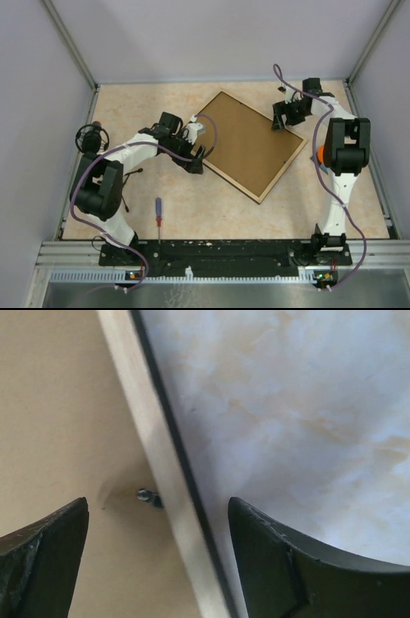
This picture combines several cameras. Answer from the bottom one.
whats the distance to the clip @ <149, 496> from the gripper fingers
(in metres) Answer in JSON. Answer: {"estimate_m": 0.01}
